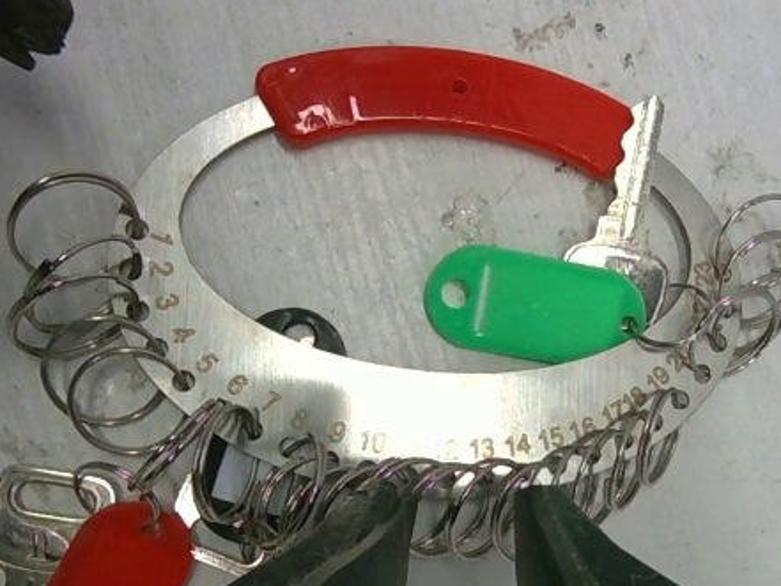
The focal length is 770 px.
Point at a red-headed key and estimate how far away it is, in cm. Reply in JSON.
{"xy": [117, 583], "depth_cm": 14.7}
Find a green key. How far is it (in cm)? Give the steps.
Pixel: (528, 307)
Opposite edges: (425, 288), (643, 326)
Apparent size = √((643 − 425)² + (326 − 288)²) = 221 px
True size ≈ 4.9 cm
Distance from the camera = focal length × true size ÷ apparent size = 770 × 4.9 ÷ 221 = 17.1 cm
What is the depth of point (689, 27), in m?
0.178
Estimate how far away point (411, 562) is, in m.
0.164
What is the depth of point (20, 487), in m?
0.148
